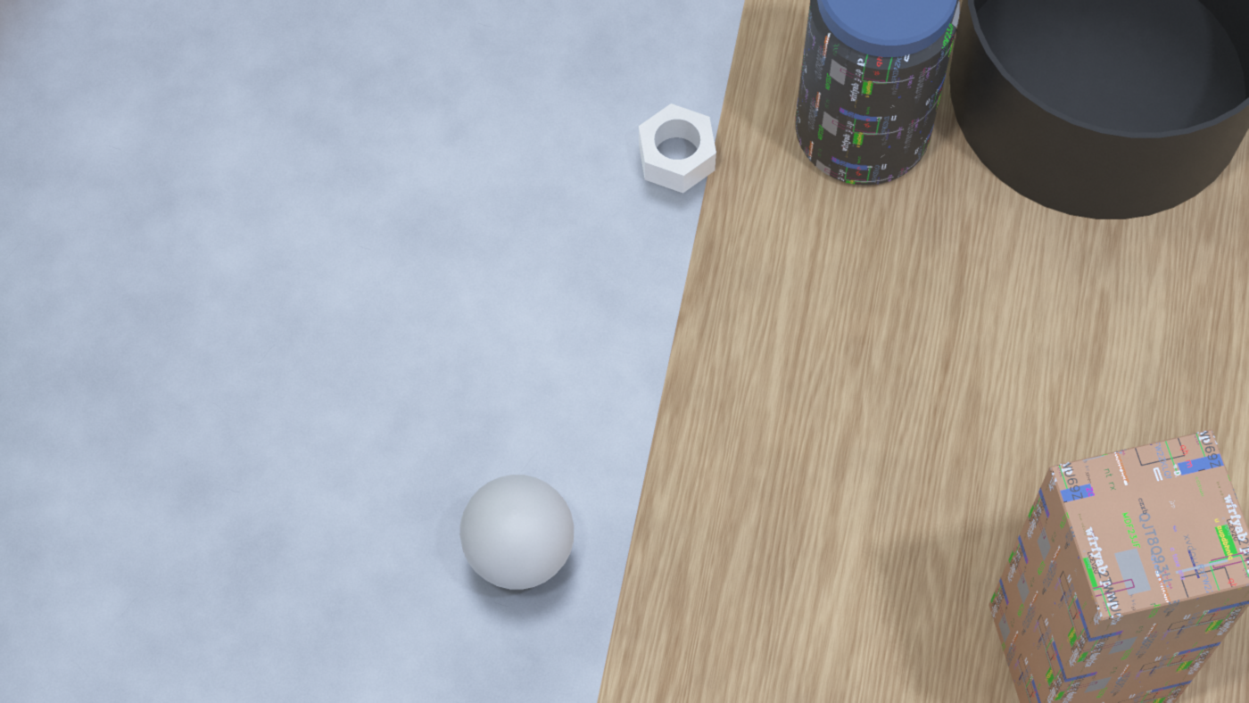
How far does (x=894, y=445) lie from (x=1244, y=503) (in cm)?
18.0

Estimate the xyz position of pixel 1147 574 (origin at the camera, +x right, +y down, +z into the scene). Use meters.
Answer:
(0.220, 0.094, 1.012)

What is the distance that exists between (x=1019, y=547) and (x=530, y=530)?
0.234m

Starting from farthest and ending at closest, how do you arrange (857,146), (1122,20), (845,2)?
(1122,20) → (857,146) → (845,2)

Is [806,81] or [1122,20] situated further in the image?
[1122,20]

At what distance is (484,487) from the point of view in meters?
1.187

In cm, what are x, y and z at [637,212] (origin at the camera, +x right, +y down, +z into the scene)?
(0.7, -7.5, 129.8)

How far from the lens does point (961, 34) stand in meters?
1.272

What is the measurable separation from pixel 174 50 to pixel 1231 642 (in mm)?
650

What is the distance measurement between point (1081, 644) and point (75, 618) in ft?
1.640

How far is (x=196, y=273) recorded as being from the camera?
128.4 cm

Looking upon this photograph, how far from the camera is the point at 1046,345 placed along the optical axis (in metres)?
1.266

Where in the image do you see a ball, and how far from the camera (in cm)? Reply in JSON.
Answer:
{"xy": [516, 532], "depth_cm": 116.6}

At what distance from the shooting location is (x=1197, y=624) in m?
1.050

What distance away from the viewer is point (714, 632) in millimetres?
1202

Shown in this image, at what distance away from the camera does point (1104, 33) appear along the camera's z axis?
1338mm

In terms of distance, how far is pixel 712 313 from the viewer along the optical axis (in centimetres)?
127.3

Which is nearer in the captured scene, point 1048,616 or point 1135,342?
point 1048,616
